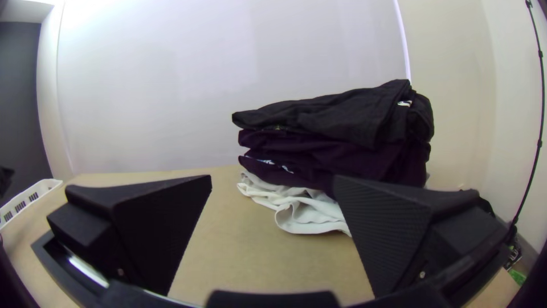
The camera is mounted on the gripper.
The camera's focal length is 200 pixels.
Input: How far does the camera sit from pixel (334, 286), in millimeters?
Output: About 158 mm from the camera.
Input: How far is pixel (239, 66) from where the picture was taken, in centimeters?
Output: Roughly 63.3 cm.
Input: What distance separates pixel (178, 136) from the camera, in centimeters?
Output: Close to 68.0 cm.
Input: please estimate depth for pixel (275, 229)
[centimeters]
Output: Maybe 27.6 cm.
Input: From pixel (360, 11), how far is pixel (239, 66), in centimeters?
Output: Looks like 50.4 cm.
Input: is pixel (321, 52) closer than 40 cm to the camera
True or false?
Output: false
